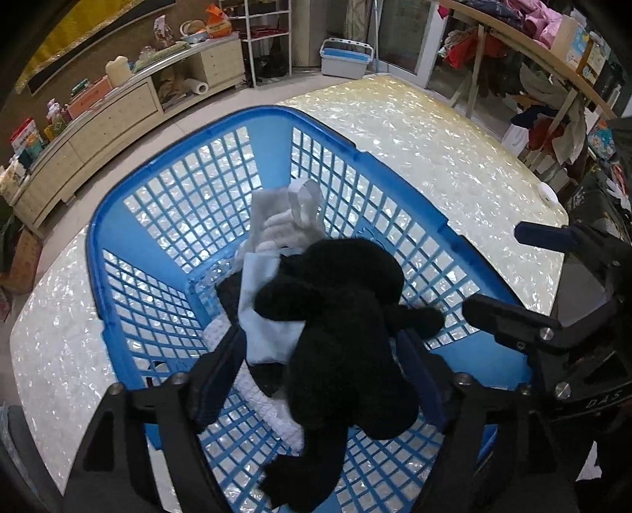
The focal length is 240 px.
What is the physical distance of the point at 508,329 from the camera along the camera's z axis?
0.076m

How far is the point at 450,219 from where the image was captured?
0.914 feet

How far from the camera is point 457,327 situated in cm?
13.8

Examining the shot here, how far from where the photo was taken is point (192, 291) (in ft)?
0.724

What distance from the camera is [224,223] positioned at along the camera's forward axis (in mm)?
217

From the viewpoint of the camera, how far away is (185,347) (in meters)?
0.149

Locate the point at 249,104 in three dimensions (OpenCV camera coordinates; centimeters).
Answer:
(-40.5, -92.2, 112.9)

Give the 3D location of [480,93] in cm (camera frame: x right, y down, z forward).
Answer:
(58.2, -61.9, 55.8)

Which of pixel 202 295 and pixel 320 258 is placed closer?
pixel 320 258

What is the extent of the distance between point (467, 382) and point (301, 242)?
142mm

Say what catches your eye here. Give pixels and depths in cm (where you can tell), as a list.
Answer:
- pale blue cloth (269,340)
- pearly table (435,158): 33.1 cm
- clothes rack (545,99)
- blue lattice basket (197,141): 14.4 cm
- white towel (261,395): 15.5 cm

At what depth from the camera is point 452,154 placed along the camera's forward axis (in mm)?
342

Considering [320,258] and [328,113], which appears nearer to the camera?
[320,258]

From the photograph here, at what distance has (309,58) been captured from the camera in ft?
4.188

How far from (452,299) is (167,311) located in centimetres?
20.5

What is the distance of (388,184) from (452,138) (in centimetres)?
37.8

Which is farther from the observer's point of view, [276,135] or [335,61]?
[335,61]

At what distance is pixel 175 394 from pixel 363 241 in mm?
114
